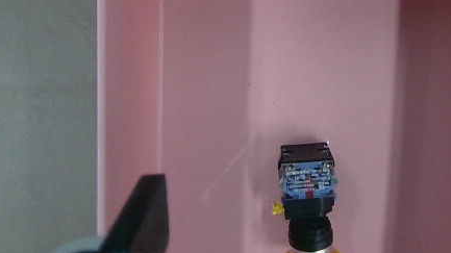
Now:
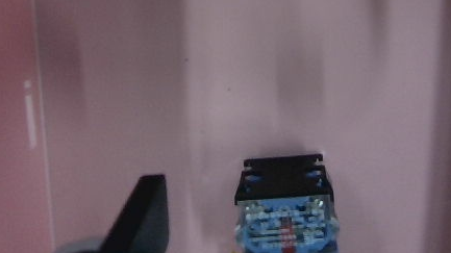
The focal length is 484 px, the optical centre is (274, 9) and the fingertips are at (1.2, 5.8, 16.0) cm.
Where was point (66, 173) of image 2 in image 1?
[172, 153]
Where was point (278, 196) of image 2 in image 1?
[304, 161]
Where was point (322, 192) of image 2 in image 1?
[329, 158]
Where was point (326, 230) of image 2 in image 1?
[330, 181]
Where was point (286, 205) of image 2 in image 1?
[308, 166]
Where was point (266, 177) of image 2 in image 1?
[295, 152]
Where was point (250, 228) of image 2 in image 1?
[288, 180]
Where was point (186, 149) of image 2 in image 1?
[247, 139]
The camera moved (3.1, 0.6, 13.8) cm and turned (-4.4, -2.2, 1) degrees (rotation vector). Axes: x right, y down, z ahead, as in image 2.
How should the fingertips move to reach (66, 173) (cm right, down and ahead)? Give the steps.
Match in image 1: (172, 153)
Lens distortion: small
Without the rotation = (172, 153) rotated by (4.4, 2.2, -1) degrees = (195, 114)
Disparity in x = 195 - 66 = 129 px
Pixels from centre = 195 - 274 = -79 px
Depth = (focal length × move right - pixels from centre × move ahead) / disparity = (484 × 3.1 - (-79) × 13.8) / 129 = (1500.4 - (-1090.2)) / 129 = 2590.6 / 129 = 20.1 cm
Right of the camera = (x - centre x) × depth / focal length = (66 - 274) × 20.1 / 484 = -8.6 cm
Down from the camera = (y - centre y) × depth / focal length = (173 - 9) × 20.1 / 484 = 6.8 cm
From the fingertips = (right, down, depth) - fingertips = (-8.6, 6.8, 20.1) - (1.2, 5.8, 16.0) = (-9.8, 1.0, 4.1) cm
Would the fingertips close on that exact spot? no
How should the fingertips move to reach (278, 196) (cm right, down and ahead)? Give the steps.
Match in image 1: (304, 161)
Lens distortion: small
Without the rotation = (304, 161) rotated by (4.4, 2.2, -1) degrees = (324, 121)
Disparity in y = 121 - 196 = -75 px
Pixels from centre = 121 - 9 = 112 px
Depth = (focal length × move down - pixels from centre × move ahead) / disparity = (484 × 0.6 - 112 × 13.8) / (-75) = (290.4 - 1545.6) / (-75) = -1255.2 / (-75) = 16.7 cm
Right of the camera = (x - centre x) × depth / focal length = (278 - 274) × 16.7 / 484 = 0.1 cm
Down from the camera = (y - centre y) × depth / focal length = (196 - 9) × 16.7 / 484 = 6.5 cm
From the fingertips = (right, down, depth) - fingertips = (0.1, 6.5, 16.7) - (1.2, 5.8, 16.0) = (-1.1, 0.7, 0.7) cm
Would the fingertips close on that exact spot? maybe
